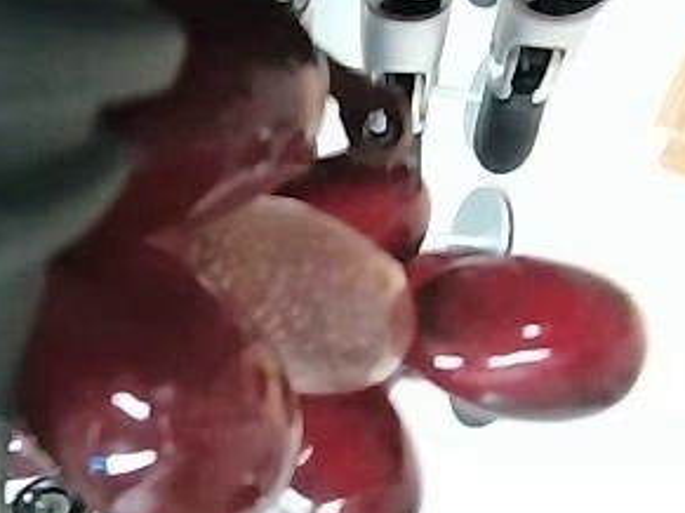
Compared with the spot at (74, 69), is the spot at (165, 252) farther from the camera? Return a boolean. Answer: true
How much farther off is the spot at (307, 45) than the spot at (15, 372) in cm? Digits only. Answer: 2.9
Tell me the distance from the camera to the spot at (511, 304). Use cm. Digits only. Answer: 10.9
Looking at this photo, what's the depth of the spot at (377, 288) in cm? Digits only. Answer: 9.8
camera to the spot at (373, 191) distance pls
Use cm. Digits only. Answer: 13.7
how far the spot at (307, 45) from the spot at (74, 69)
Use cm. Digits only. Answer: 4.8
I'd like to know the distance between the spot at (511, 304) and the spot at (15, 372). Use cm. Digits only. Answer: 6.9
